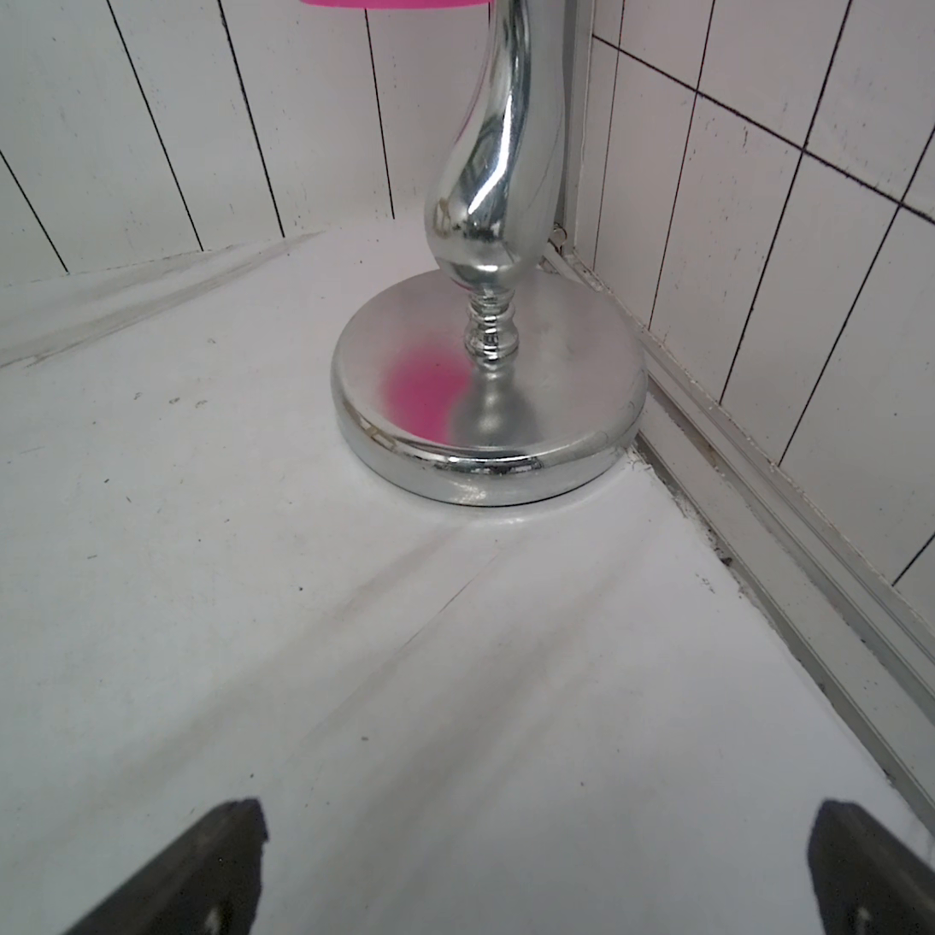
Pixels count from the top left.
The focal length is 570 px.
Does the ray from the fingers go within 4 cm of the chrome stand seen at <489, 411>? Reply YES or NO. YES
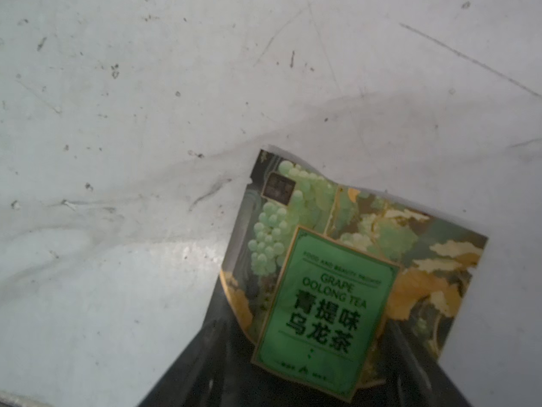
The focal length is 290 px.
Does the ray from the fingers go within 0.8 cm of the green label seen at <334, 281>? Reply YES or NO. NO
